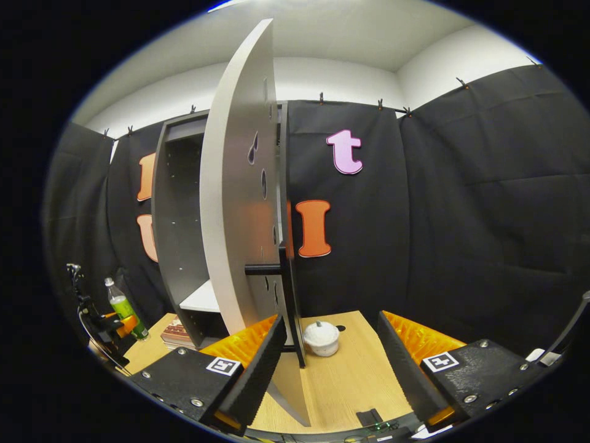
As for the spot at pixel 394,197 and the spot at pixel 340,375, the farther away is the spot at pixel 394,197.
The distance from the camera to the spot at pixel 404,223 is 75.1 cm.
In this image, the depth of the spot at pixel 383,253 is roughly 73.8 cm.
